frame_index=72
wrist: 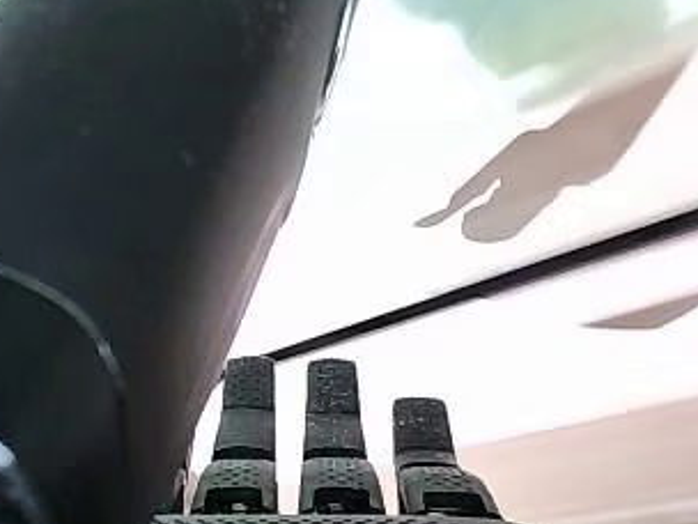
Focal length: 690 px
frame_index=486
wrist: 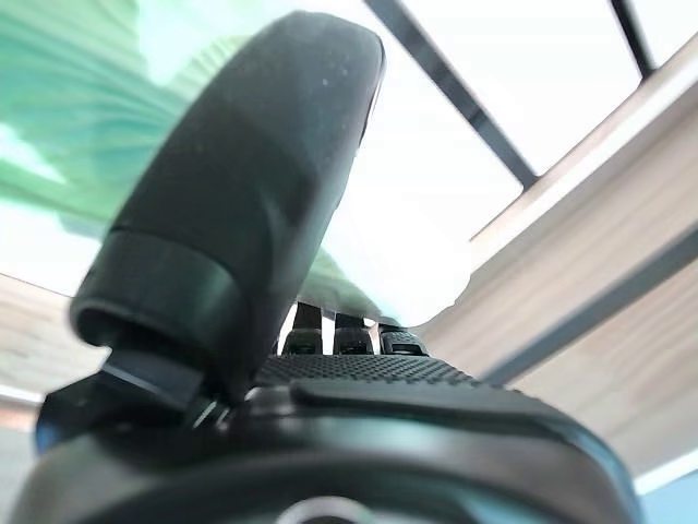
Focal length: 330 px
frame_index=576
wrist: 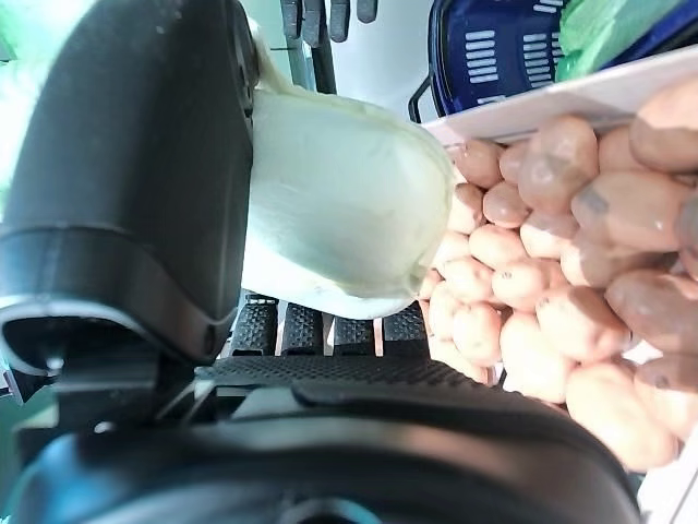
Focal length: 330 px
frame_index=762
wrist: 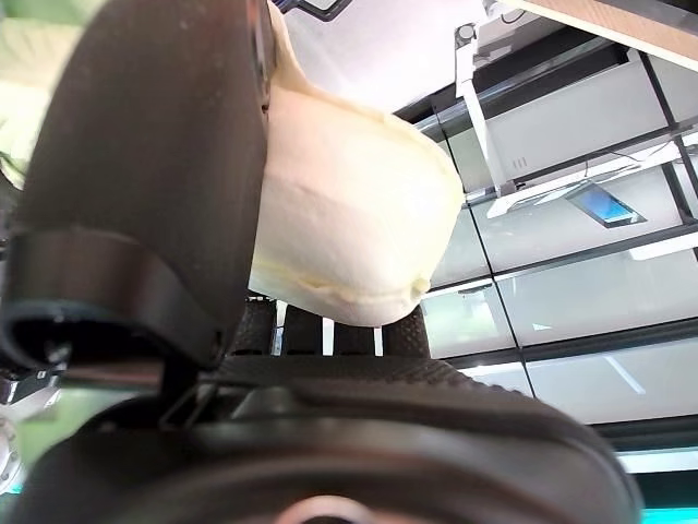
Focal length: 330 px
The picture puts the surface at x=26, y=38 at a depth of 101 millimeters.
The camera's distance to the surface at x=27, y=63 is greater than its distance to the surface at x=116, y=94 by 54 millimeters.
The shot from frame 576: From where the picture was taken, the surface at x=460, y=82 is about 543 millimeters away.
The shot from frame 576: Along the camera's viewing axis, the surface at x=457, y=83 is 543 millimeters out.
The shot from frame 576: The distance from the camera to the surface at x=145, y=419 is 45 millimeters.
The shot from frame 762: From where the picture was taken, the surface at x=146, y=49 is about 50 millimeters away.
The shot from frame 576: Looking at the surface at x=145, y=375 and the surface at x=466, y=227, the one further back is the surface at x=466, y=227.
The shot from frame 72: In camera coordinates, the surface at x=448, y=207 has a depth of 257 millimeters.
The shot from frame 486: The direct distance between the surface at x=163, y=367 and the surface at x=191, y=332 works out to 7 millimeters.
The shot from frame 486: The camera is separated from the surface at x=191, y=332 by 48 millimeters.
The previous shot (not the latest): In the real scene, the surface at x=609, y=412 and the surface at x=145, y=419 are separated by 308 millimeters, point to point.
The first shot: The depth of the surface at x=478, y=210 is 255 millimeters.
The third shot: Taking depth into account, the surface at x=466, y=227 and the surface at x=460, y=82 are 293 millimeters apart.
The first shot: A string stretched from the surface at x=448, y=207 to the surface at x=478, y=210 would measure 10 millimeters.
